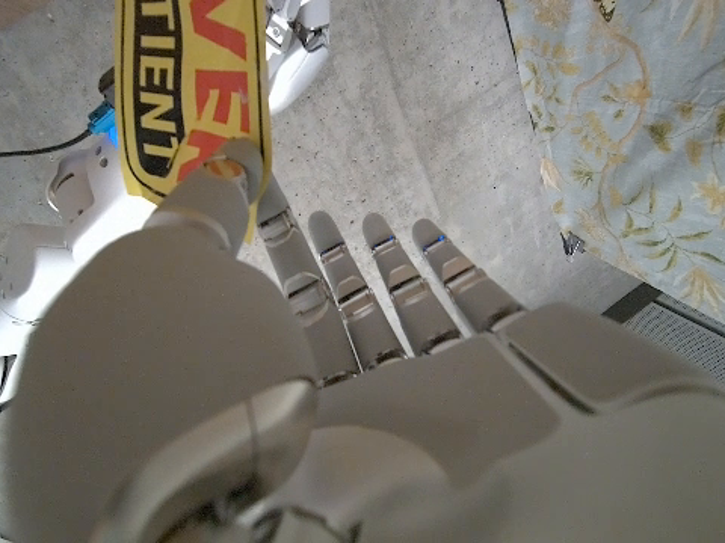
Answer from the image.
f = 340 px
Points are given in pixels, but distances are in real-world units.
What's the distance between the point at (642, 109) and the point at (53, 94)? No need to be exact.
38 in
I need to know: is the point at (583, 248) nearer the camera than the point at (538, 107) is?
no
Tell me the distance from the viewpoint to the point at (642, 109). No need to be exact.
21 in
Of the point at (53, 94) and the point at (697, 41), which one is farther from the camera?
the point at (53, 94)
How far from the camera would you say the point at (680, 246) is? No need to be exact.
24 in
